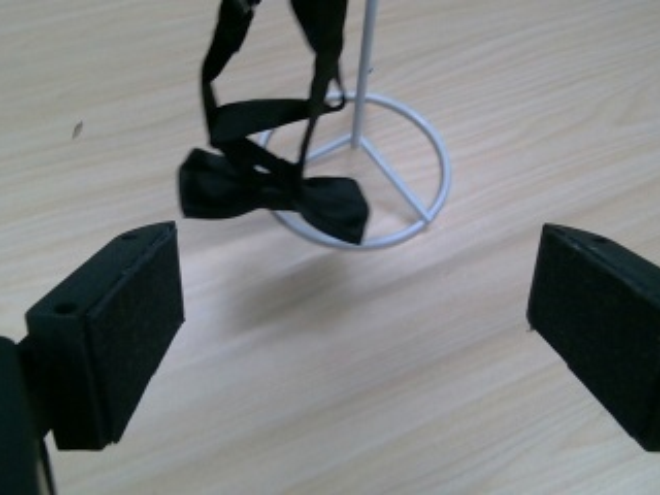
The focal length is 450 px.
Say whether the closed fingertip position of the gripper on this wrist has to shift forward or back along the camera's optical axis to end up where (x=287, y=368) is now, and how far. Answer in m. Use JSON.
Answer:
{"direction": "forward", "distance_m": 0.135}

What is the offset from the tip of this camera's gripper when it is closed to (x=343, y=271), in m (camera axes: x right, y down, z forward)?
(-0.001, 0.008, 0.166)

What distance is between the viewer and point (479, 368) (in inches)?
10.01

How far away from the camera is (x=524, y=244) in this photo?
295 millimetres

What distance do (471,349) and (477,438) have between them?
0.157 ft

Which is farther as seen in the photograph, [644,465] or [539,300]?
[644,465]

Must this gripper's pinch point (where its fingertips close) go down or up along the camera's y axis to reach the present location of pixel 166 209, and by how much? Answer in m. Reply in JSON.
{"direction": "up", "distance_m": 0.032}

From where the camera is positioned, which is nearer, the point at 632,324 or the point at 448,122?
the point at 632,324

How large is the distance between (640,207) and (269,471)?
29.8 cm

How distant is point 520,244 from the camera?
29.5 cm

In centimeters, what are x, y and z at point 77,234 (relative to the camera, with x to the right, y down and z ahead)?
(-16.1, -0.9, 28.1)

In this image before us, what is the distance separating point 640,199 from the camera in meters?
0.32

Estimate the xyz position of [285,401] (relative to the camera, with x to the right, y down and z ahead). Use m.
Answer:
(-0.024, 0.082, 0.239)

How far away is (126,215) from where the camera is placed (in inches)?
11.41

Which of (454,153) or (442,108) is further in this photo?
(442,108)

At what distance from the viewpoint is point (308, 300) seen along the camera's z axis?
0.27m

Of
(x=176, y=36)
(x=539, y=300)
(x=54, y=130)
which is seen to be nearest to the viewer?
(x=539, y=300)

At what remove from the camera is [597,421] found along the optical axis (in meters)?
0.24

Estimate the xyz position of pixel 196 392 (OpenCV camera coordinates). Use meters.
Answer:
(-0.072, 0.078, 0.239)

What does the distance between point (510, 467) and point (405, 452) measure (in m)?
0.06

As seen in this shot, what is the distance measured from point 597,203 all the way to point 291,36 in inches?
10.97

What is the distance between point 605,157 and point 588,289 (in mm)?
302

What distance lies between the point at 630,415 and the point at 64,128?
0.37m

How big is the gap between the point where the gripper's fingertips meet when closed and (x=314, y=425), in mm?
151

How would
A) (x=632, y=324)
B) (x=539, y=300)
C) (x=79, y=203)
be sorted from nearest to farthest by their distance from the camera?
(x=632, y=324) → (x=539, y=300) → (x=79, y=203)

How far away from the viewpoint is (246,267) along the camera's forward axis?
27.6cm

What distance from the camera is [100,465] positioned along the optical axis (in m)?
0.22
